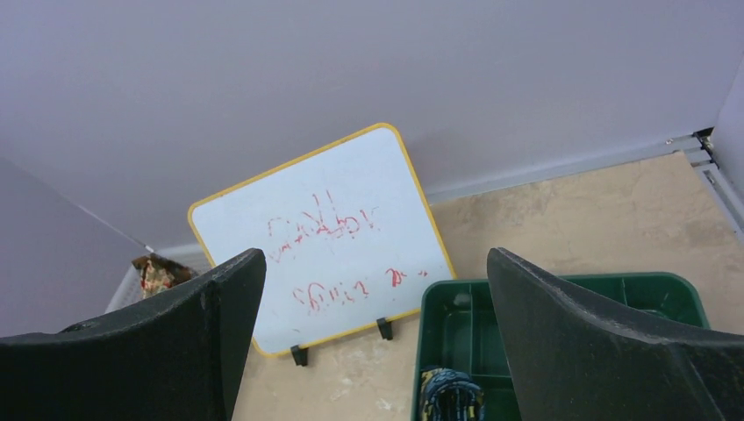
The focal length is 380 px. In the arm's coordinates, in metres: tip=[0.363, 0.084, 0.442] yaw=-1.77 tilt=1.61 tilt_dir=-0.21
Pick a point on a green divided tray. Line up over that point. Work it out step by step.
Green divided tray: pixel (461, 346)
Spot straight below the gripper: below the image
Offset right in the image ≈ -0.046 m
Offset up in the image ≈ 0.126 m
Image right, in the arm's axes = (cos(yaw), sin(yaw)) = (cos(-1.77), sin(-1.77)) = (-0.198, -0.980)
Image up, in the arm's axes = (-sin(yaw), cos(yaw)) = (0.980, -0.198)
Move = offset right × image right + offset up × image up = -0.046 × (-0.198, -0.980) + 0.126 × (0.980, -0.198) = (0.133, 0.020) m
Target = tip + move = (0.363, 0.084) + (0.133, 0.020) = (0.496, 0.104) m
Distance to move = √(0.133² + 0.020²) = 0.134 m
Already lined up (within 0.02 m)? 0.134 ≥ 0.02, so no
